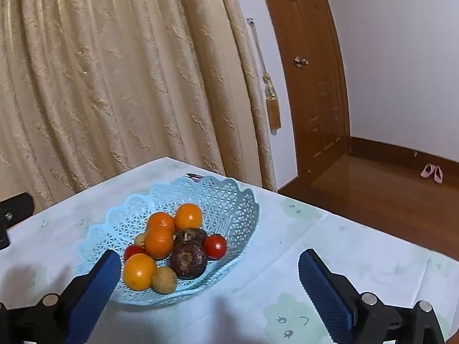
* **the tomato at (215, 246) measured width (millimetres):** 25
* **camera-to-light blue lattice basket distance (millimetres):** 293
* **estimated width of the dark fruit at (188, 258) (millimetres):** 39
